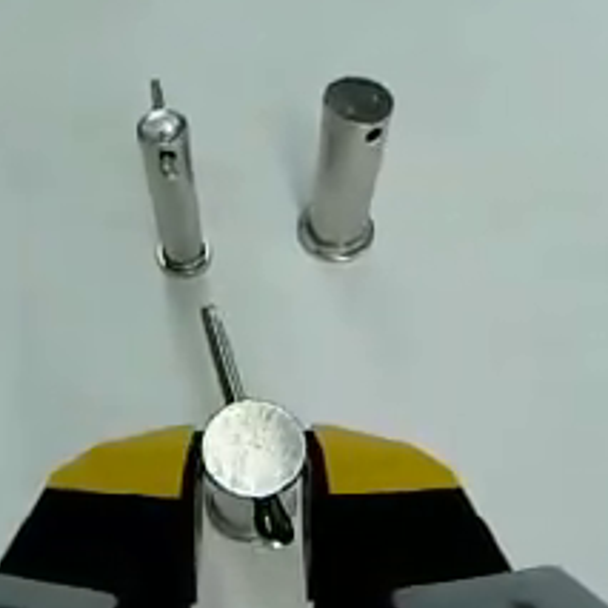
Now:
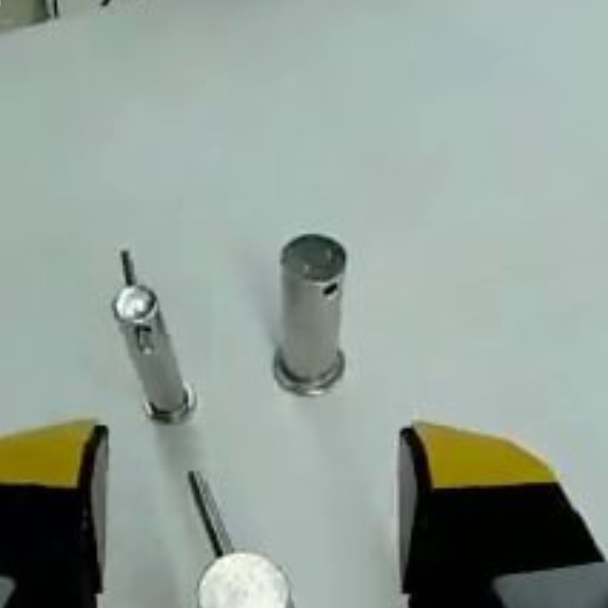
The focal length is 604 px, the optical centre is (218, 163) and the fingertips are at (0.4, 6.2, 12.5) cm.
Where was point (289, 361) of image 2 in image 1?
[316, 223]
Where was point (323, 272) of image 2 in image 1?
[369, 115]
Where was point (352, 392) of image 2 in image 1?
[378, 265]
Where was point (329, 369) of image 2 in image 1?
[357, 237]
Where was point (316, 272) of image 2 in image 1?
[360, 114]
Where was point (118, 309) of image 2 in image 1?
[143, 131]
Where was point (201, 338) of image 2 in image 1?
[225, 189]
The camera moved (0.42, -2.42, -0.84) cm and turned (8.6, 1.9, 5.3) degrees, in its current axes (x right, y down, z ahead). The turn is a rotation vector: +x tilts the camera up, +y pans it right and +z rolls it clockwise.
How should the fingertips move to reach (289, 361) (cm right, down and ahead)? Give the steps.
Match in image 1: (316, 223)
Lens distortion: too large to triangulate
Estimated depth ≈ 20.5 cm
Right of the camera ≈ 2.5 cm
Down from the camera ≈ 7.0 cm
Offset = (right, down, depth) - fingertips = (2.5, 7.0, 20.5) - (0.4, 6.2, 12.5) = (2.1, 0.8, 8.0) cm
Between the fingers? no
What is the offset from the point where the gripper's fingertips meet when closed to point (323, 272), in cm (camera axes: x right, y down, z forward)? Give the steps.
Match in image 1: (369, 115)
Lens distortion: small
Without the rotation = (369, 115) rotated by (-8.6, -1.9, -5.3) degrees = (347, 193)
Shift in y = 193 - 272 = -79 px
Pixels from centre = 193 - 163 = 30 px
Depth = (focal length × move down - pixels from centre × move ahead) / shift = (604 × (-2.42) - 30 × (-0.84)) / (-79) = (-1461.68 - (-25.2)) / (-79) = -1436.48 / (-79) = 18.2 cm
Right of the camera = (x - centre x) × depth / focal length = (323 - 218) × 18.2 / 604 = 3.2 cm
Down from the camera = (y - centre y) × depth / focal length = (272 - 163) × 18.2 / 604 = 3.3 cm
Offset = (right, down, depth) - fingertips = (3.2, 3.3, 18.2) - (0.4, 6.2, 12.5) = (2.8, -2.9, 5.7) cm
Between the fingers? no
